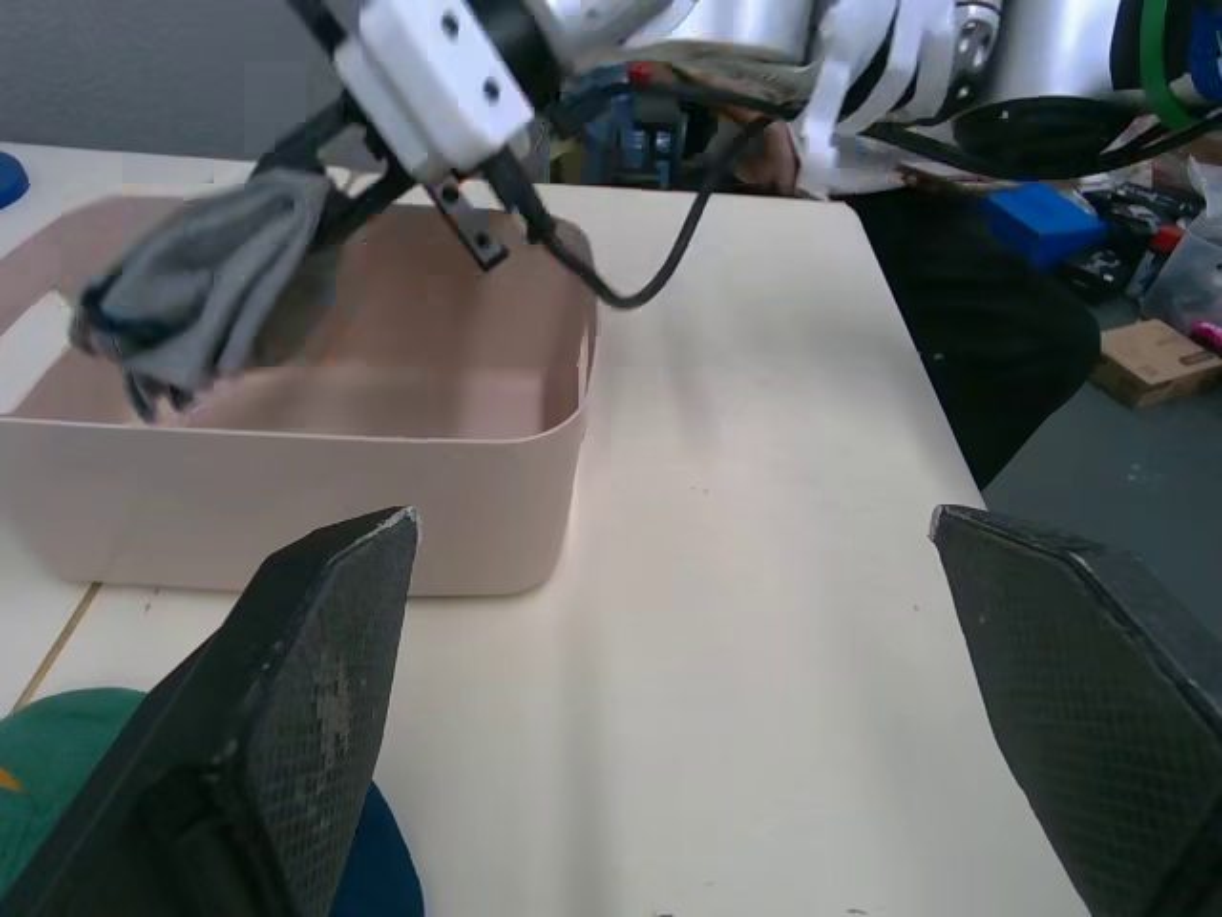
**Question:** For a two-finger grasp, how wide is the grey fabric at x=222, y=295? Use m.
**Answer:** 0.054 m.

**Question:** How far does the camera sit from the container at x=434, y=400? Use m.
**Answer:** 0.394 m.

**Question:** Need to know how long the grey fabric at x=222, y=295 is before moving on. Use m.
**Answer:** 0.079 m.

**Question:** For this image, determine the depth of the grey fabric at x=222, y=295. Use m.
**Answer:** 0.236 m.

